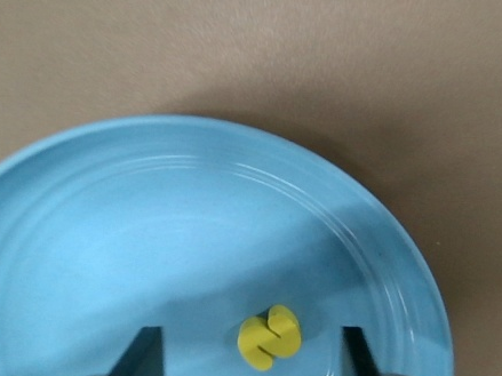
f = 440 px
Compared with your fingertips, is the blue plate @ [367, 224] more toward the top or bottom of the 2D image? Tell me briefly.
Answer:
The blue plate @ [367, 224] is nearer the top of the 2D image than the fingertips.
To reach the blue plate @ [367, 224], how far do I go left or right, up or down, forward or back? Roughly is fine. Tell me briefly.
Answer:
4 cm right, 5 cm up and 1 cm back in the hand's frame.
